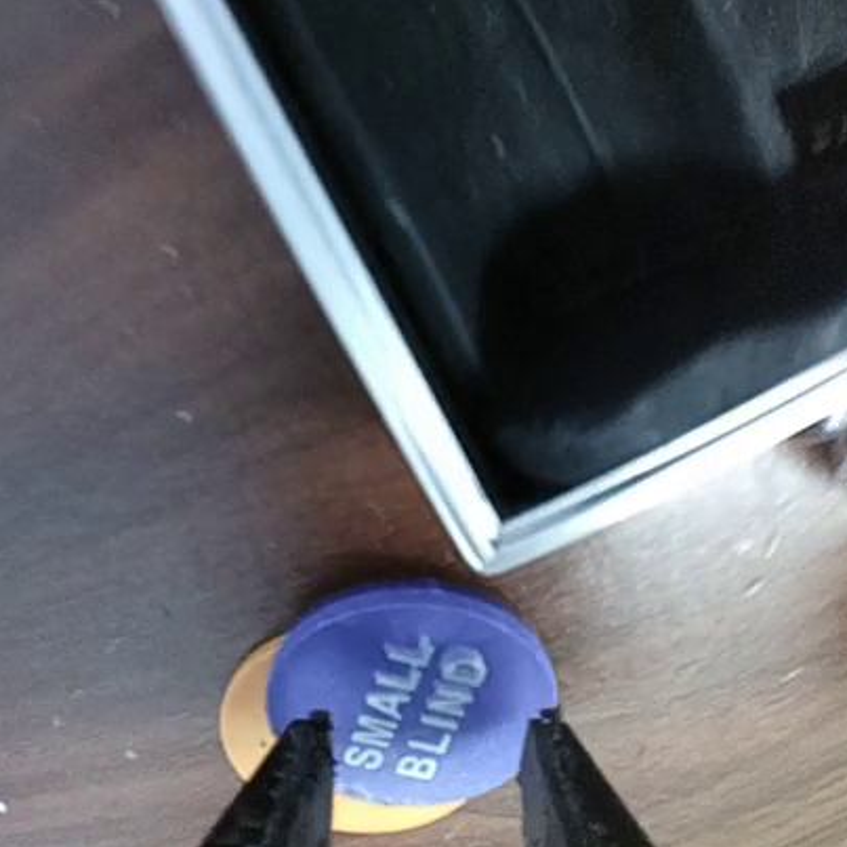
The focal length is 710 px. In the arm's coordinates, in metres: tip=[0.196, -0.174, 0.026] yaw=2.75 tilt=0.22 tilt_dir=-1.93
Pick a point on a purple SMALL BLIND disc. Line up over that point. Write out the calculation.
Purple SMALL BLIND disc: at (431, 682)
Spot straight below the gripper: (427, 748)
Gap right in the image ≈ 0.001 m
Gap up in the image ≈ 0.011 m
Image right, in the arm's axes = (cos(yaw), sin(yaw)) = (cos(2.75), sin(2.75)) = (-0.924, 0.382)
Image up, in the arm's axes = (-sin(yaw), cos(yaw)) = (-0.382, -0.924)
Move = gap right × image right + gap up × image up = 0.001 × (-0.924, 0.382) + 0.011 × (-0.382, -0.924) = (-0.005, -0.010) m
Target = tip + move = (0.196, -0.174) + (-0.005, -0.010) = (0.191, -0.184) m
Length of the move = √((-0.005)² + (-0.010)²) = 0.011 m
Already lined up (within 0.02 m)? 0.011 < 0.02, so yes
